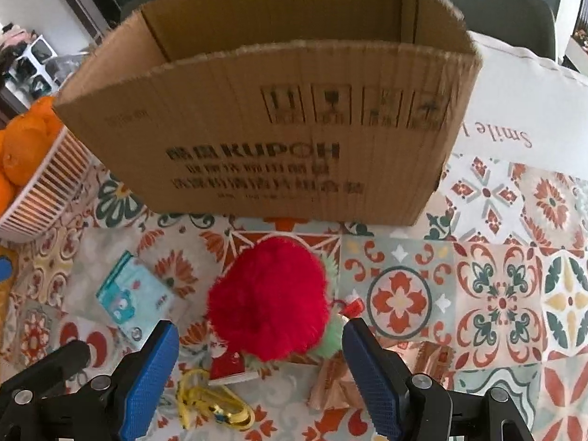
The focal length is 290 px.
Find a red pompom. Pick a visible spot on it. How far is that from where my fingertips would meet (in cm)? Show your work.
Where the fingertips would meet: at (261, 327), depth ≈ 12.9 cm
Red pompom: at (266, 295), depth ≈ 14.4 cm
Ahead = object depth - fingertip depth = 14.4 - 12.9 = 1.5 cm
Right of the fingertips ≈ 0.2 cm
Down from the fingertips ≈ -1.3 cm
Straight-line distance = √(ahead² + right² + down²) = √(1.5² + 0.2² + (-1.3)²) = 2.0 cm
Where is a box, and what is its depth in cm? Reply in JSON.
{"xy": [273, 111], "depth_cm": 11.9}
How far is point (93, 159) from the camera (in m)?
0.337
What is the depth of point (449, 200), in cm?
20.4
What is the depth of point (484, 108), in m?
0.228
